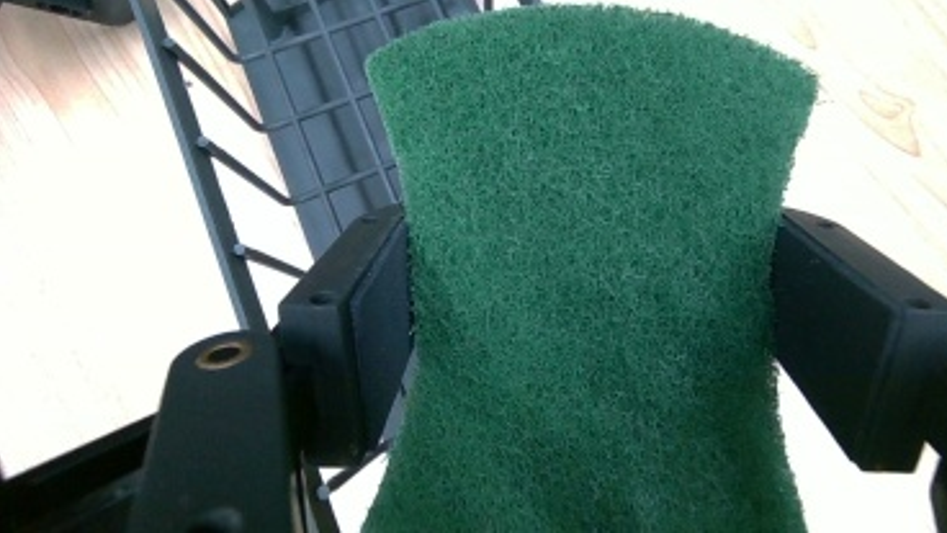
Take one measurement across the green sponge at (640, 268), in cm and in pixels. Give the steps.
Actual span ~ 5.5 cm
Edges: (411, 267), (766, 269)
Span in pixels = sqrt((766 - 411)**2 + (269 - 267)**2) = 355 px
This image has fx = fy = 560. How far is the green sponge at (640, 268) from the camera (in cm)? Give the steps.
Distance = focal length * actual span / span in pixels = 560 * 5.5 / 355 = 8.7 cm
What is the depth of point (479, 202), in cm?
8.2
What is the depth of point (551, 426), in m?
0.08
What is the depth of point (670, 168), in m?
0.08
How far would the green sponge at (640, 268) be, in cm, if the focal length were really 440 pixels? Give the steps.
Distance = focal length * actual span / span in pixels = 440 * 5.5 / 355 = 6.8 cm
